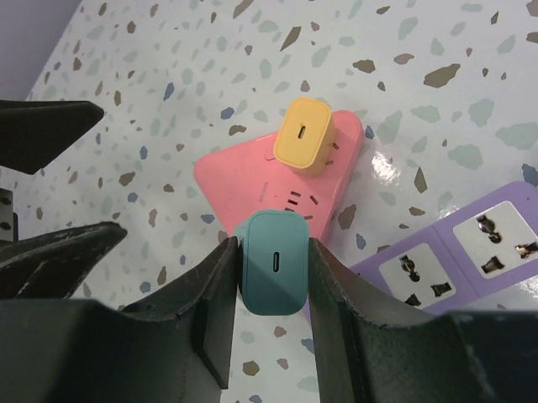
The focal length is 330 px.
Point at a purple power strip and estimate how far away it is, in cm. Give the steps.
Pixel: (508, 209)
Edge pixels: (439, 221), (479, 297)
Size in pixels = sqrt((479 - 439)^2 + (297 - 221)^2) = 86 px
Actual size ≈ 4.7 cm
Depth = focal length * actual size / size in pixels = 330 * 4.7 / 86 = 18.0 cm
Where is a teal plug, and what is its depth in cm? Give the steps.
Pixel: (275, 235)
Edge pixels: (272, 211), (272, 315)
Size in pixels = 315 - 211 = 104 px
Actual size ≈ 4.2 cm
Depth = focal length * actual size / size in pixels = 330 * 4.2 / 104 = 13.3 cm
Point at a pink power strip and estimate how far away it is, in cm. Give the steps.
Pixel: (241, 180)
Edge pixels: (216, 214), (352, 169)
Size in pixels = sqrt((352 - 216)^2 + (214 - 169)^2) = 143 px
Actual size ≈ 10.8 cm
Depth = focal length * actual size / size in pixels = 330 * 10.8 / 143 = 24.9 cm
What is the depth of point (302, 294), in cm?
13.4
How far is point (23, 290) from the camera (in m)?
0.165
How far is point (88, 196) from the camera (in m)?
0.401
